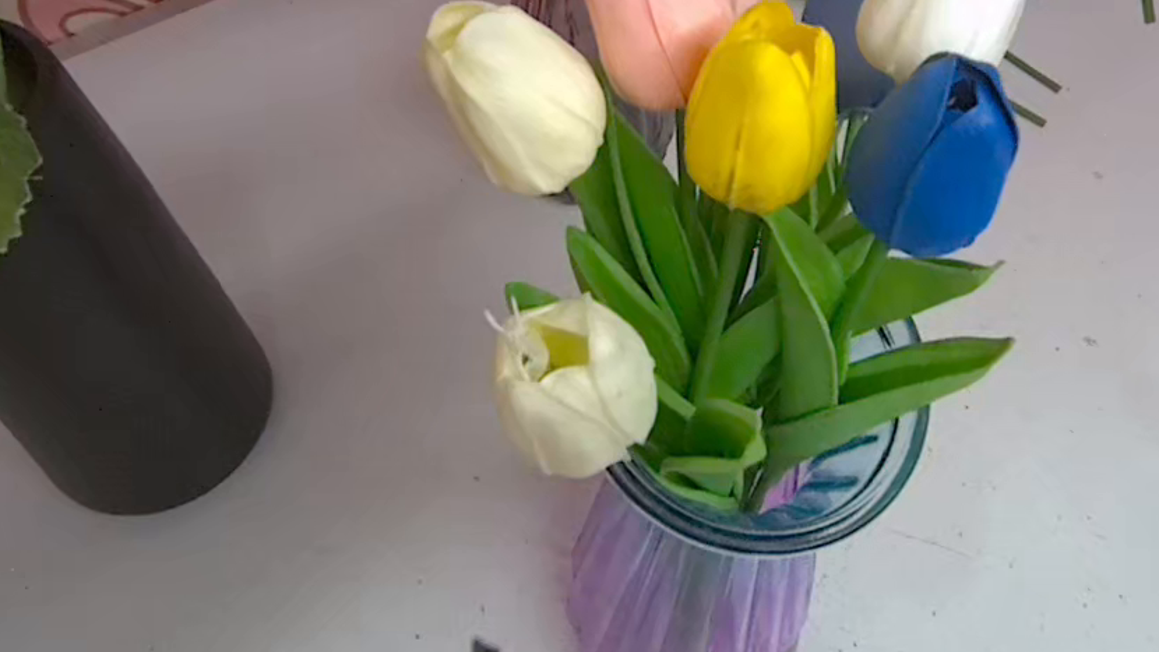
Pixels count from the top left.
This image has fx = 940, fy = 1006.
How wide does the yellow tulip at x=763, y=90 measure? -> Approx. 32mm.
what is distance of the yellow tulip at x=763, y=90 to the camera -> Approx. 191mm.
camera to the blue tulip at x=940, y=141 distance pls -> Approx. 182mm.
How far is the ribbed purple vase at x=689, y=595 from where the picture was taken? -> Approx. 318mm.
